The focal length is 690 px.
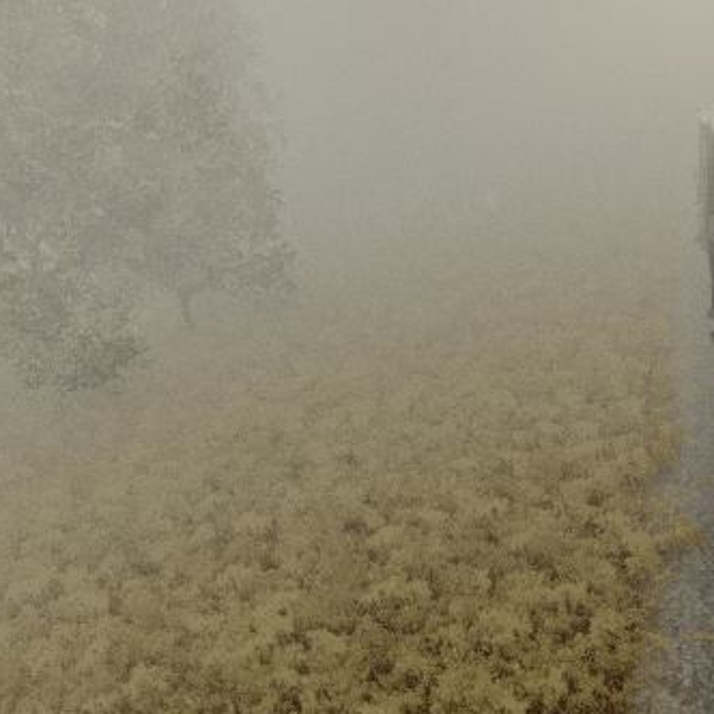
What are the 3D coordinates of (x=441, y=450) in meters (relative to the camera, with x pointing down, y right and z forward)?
(2.09, 1.90, 15.03)

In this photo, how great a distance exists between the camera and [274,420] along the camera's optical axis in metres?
18.0

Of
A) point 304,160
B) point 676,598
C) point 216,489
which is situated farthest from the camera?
point 304,160

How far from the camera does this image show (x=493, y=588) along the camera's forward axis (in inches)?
409

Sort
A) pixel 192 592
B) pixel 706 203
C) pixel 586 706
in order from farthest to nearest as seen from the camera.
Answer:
pixel 706 203, pixel 192 592, pixel 586 706

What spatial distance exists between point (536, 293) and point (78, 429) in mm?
16192

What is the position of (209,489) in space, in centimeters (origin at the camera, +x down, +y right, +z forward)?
(310, -334, 1602)

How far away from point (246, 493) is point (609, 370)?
9220 millimetres

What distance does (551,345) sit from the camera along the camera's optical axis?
19.3 metres

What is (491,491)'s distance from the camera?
500 inches

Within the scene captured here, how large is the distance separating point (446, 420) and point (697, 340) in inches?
282

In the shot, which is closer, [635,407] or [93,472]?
[635,407]

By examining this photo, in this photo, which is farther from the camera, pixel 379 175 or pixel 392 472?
pixel 379 175

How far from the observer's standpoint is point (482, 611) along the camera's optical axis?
9.06 m

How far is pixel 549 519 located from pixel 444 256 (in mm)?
26532

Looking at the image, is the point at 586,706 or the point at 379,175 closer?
the point at 586,706

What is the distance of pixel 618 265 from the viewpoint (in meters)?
27.1

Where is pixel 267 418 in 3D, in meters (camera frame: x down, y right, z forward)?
(1.72, -2.33, 18.83)

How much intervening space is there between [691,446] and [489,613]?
238 inches

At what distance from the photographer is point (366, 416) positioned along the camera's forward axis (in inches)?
680

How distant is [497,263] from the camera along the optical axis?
105 ft

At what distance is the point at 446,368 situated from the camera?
20402 millimetres

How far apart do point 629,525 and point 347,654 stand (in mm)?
5221
